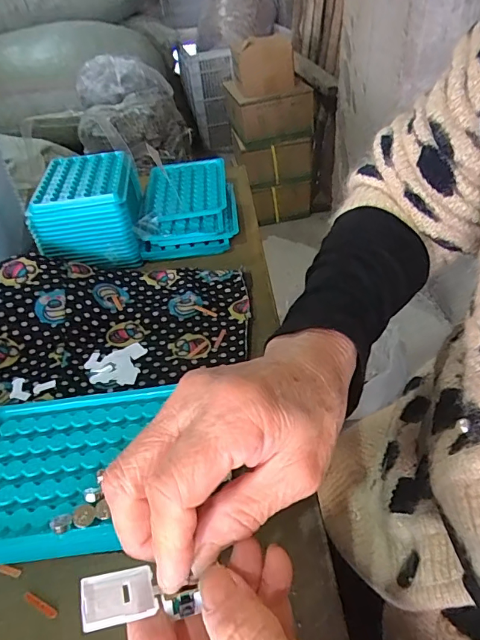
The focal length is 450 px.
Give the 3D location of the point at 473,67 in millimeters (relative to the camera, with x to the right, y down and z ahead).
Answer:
(127, -137, 242)

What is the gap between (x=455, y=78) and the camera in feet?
0.848

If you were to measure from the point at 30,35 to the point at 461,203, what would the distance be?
207.7 cm

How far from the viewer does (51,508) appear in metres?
0.244

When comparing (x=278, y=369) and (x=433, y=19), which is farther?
(x=433, y=19)

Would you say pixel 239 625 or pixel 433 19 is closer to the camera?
pixel 239 625

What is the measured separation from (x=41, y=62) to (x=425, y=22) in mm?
1522

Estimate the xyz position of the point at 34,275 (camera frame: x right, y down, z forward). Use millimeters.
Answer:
(-183, -39, 395)

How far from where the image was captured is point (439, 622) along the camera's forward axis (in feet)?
0.764

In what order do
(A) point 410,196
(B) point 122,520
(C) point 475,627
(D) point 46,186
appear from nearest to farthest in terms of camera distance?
(B) point 122,520, (C) point 475,627, (A) point 410,196, (D) point 46,186

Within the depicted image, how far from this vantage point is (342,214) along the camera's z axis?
0.336 metres

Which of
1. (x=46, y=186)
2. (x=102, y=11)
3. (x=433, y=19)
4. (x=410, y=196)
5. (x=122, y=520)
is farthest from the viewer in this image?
(x=102, y=11)

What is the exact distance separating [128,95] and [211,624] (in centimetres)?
181.9

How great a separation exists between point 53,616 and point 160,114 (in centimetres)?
172.7

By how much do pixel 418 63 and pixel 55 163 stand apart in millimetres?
1022

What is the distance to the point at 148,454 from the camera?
0.579 feet

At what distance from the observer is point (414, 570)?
0.811ft

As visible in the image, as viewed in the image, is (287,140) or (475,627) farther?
(287,140)

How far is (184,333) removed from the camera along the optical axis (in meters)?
0.379

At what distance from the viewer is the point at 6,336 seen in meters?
0.369

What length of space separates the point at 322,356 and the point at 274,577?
0.099 meters

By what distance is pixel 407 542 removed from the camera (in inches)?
10.44

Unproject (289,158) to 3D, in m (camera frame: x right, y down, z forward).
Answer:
(0.208, -0.678, 1.864)
